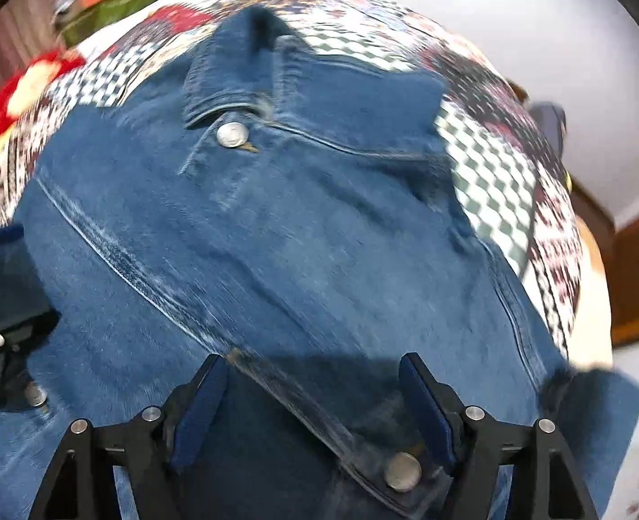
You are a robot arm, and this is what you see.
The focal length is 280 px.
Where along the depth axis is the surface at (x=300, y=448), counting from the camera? 4.0 in.
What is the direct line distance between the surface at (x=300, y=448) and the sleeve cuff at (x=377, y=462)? 1.4 in.
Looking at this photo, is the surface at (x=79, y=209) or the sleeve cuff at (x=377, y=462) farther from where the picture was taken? The surface at (x=79, y=209).
